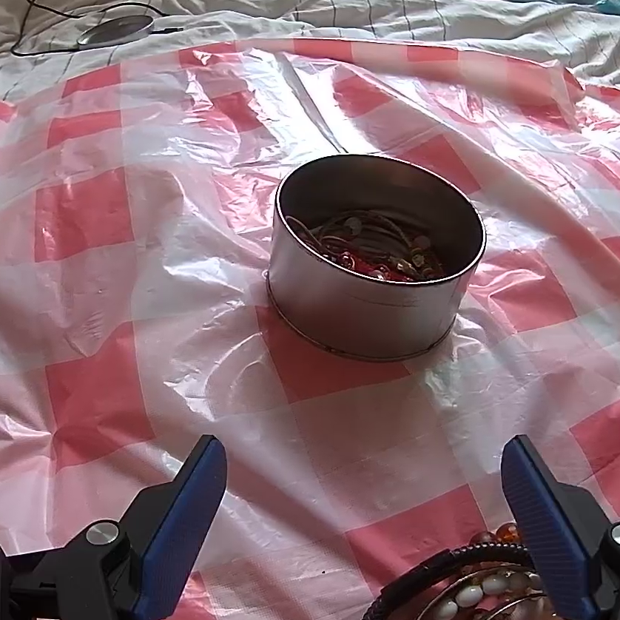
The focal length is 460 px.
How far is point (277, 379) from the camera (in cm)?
18.8
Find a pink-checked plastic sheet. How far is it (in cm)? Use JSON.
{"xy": [21, 305], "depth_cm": 17.6}
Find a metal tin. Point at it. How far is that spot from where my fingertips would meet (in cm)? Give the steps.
Where the fingertips would meet: pixel (358, 444), depth ≈ 13.1 cm
Metal tin: pixel (354, 314), depth ≈ 18.6 cm
Forward = object depth - fingertip depth = 18.6 - 13.1 = 5.5 cm
Right of the fingertips ≈ -0.2 cm
Down from the fingertips ≈ -3.9 cm
Total distance = sqrt(forward^2 + right^2 + down^2) = sqrt(5.5^2 + (-0.2)^2 + (-3.9)^2) = 6.7 cm
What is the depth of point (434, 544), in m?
0.158
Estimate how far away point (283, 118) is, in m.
0.321
